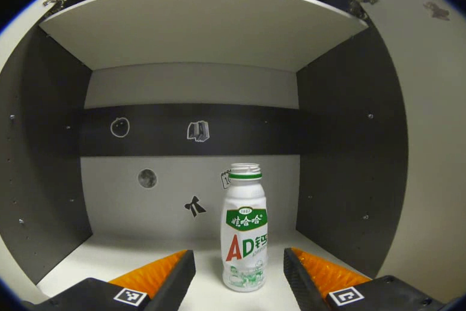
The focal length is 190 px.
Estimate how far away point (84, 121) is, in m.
0.32
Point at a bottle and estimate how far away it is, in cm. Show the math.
Pixel: (244, 230)
Edge pixels: (220, 227), (268, 227)
Size in pixels = 268 - 220 = 48 px
True size ≈ 5.8 cm
Distance = focal length · true size / size in pixels = 190 · 5.8 / 48 = 23.0 cm
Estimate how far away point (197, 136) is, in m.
0.38
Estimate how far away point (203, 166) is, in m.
0.39
